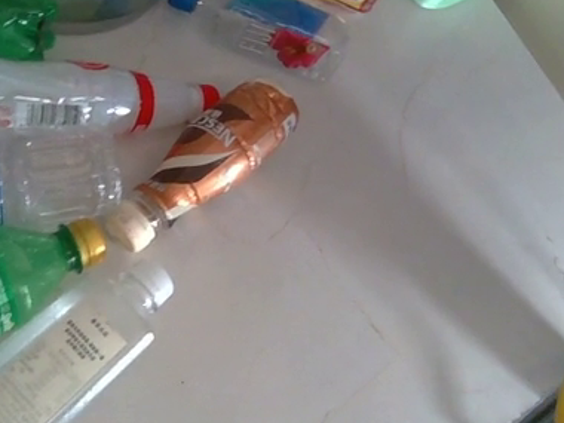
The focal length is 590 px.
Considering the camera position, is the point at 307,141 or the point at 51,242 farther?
the point at 307,141

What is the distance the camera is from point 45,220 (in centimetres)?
34.3

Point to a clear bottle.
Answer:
(69,358)

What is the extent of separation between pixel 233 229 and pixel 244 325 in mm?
73

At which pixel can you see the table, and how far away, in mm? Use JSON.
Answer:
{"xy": [408, 269], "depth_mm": 504}

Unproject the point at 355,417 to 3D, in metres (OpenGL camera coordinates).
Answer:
(0.052, -0.147, -0.426)

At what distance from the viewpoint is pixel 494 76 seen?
685mm

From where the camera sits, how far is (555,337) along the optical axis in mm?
547

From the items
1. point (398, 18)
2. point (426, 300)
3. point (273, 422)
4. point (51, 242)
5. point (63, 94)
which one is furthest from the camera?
point (398, 18)

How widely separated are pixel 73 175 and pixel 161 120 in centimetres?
10.0

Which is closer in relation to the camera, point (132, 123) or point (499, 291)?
point (132, 123)

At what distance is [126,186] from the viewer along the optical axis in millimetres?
414

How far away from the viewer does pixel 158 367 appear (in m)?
0.378

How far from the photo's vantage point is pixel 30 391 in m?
0.289

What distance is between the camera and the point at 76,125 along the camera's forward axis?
377mm

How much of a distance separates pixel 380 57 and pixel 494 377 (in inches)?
12.92

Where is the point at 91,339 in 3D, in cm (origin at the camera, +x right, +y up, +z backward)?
(-10.2, -6.8, -31.2)

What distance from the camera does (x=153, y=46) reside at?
1.584 feet

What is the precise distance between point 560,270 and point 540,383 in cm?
12.7
